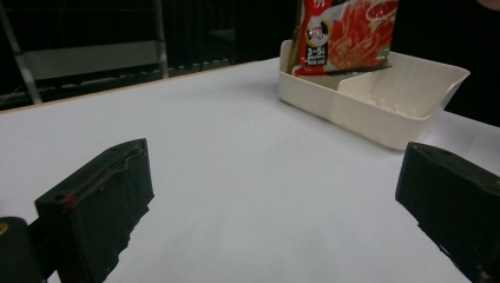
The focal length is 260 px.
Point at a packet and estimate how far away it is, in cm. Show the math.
Position in the image: (348, 26)
Edges: (298, 37), (390, 37)
Size in the image = 390 - 298 = 92 px
Actual size ~ 13.7 cm
Depth = focal length * actual size / size in the image = 260 * 13.7 / 92 = 38.7 cm
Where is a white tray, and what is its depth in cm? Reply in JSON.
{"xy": [408, 101], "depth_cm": 39.8}
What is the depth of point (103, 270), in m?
0.063
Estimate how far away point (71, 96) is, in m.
1.734
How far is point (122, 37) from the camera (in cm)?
177.6
